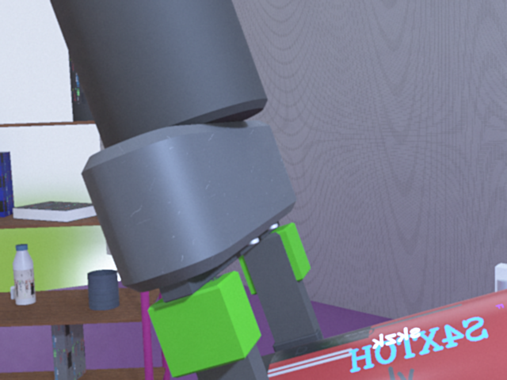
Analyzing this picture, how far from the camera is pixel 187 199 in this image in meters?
0.210

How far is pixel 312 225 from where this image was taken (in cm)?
401.7

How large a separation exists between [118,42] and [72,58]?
0.032m

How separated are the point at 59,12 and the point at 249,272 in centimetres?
15.0

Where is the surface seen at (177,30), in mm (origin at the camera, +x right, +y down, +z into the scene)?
(-28, -60, 244)

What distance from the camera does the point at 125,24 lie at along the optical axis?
0.243m

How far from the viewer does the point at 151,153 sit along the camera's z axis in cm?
20.7

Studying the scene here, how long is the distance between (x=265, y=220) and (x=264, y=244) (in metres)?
0.052

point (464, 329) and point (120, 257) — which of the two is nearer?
point (120, 257)

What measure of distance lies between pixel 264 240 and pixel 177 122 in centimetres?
9.7

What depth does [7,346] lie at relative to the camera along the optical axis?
3.444 meters

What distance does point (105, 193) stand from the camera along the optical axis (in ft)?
0.695

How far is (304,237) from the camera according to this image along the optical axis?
4074 millimetres

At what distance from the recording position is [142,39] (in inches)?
9.54

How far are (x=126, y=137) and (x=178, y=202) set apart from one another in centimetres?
5.5

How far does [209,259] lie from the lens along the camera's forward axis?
21.1 centimetres

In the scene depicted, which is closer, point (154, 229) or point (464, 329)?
point (154, 229)

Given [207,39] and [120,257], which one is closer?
[120,257]

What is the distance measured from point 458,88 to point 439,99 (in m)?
0.116

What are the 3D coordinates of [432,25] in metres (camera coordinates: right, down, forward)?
(0.916, -0.839, 3.315)

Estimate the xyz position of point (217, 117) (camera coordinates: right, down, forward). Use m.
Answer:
(-0.014, -0.028, 0.249)
